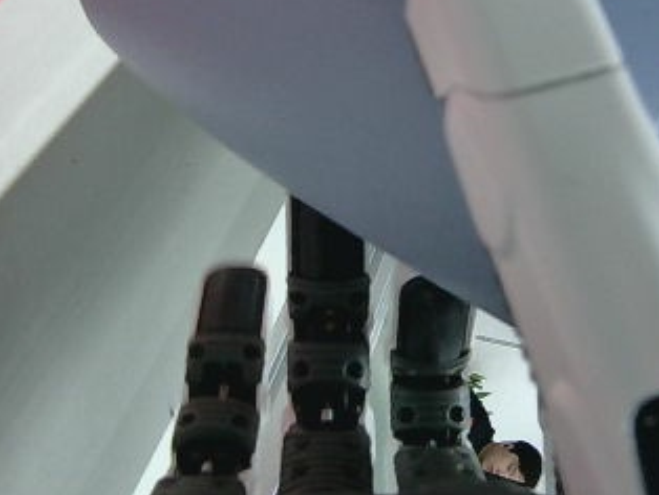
closest to cam between the cup near <309, 5> and the point at <294, 391>?
=> cup near <309, 5>
Can you measure the cup near <309, 5> to the point at <427, 284> in mm? Just the number.
=> 83
I want to know how far the point at <257, 57> is from the camera. (in mm) Just the number.
=> 132
Does the point at <227, 112> sit beyond the 300mm mark from the camera?
=> No.
